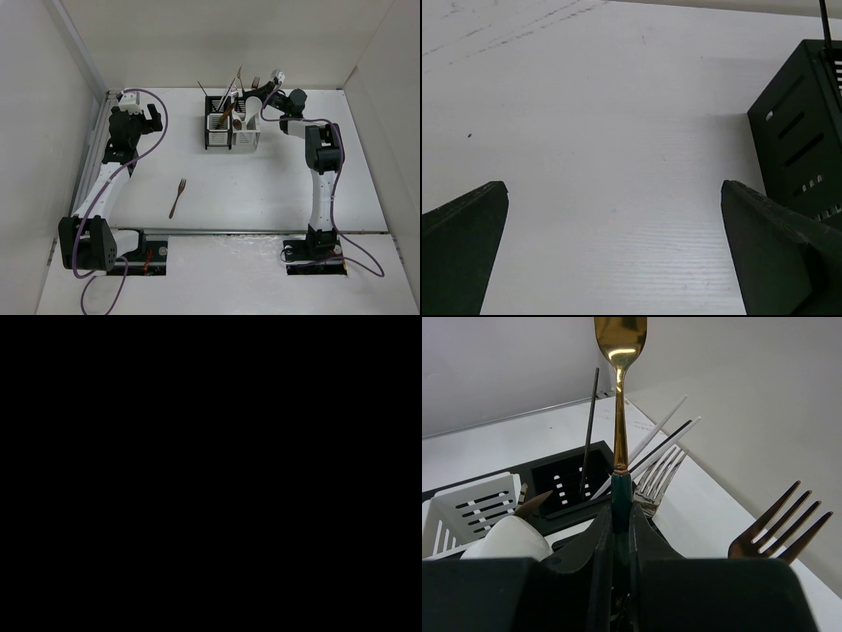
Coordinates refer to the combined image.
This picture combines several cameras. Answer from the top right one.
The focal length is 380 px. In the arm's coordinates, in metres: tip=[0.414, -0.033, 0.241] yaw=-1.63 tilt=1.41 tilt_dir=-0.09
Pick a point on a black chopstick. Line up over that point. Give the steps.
Black chopstick: pixel (822, 8)
Spot straight below the gripper: (587, 288)
Gap right in the image: about 0.178 m
Gap up in the image: about 0.193 m
Image right, in the arm's axes = (cos(yaw), sin(yaw)) = (cos(-1.63), sin(-1.63)) = (-0.059, -0.998)
Image up, in the arm's axes = (-sin(yaw), cos(yaw)) = (0.998, -0.059)
Move = gap right * image right + gap up * image up = 0.178 * (-0.059, -0.998) + 0.193 * (0.998, -0.059) = (0.182, -0.189) m
Goal = tip + move = (0.414, -0.033) + (0.182, -0.189) = (0.596, -0.222) m
Distance to move = sqrt(0.182^2 + (-0.189)^2) = 0.262 m
Lined up before the move (within 0.02 m)? 0.262 >= 0.02, so no
